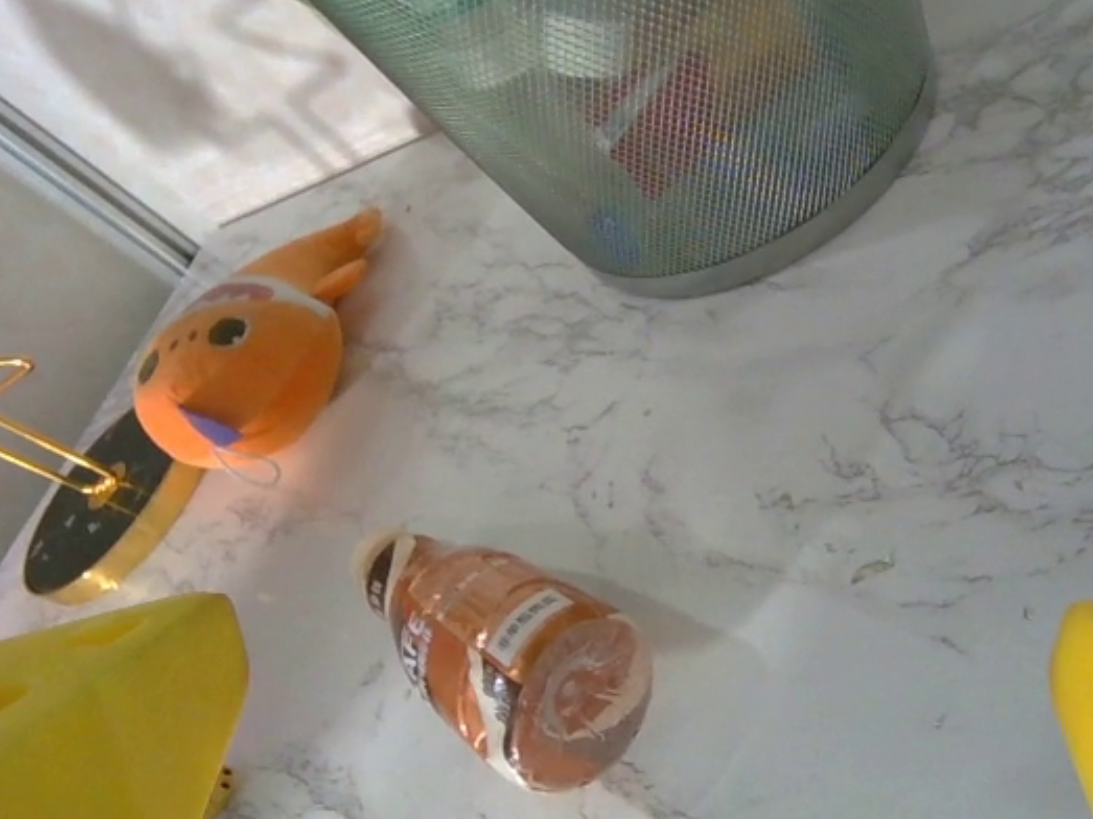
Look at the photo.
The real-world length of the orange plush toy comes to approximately 6.8 inches.
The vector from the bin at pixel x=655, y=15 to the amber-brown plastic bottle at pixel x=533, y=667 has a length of 8.3 inches.
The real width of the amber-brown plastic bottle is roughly 2.3 inches.
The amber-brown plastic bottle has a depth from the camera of 9.4 inches.
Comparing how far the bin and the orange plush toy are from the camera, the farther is the orange plush toy.
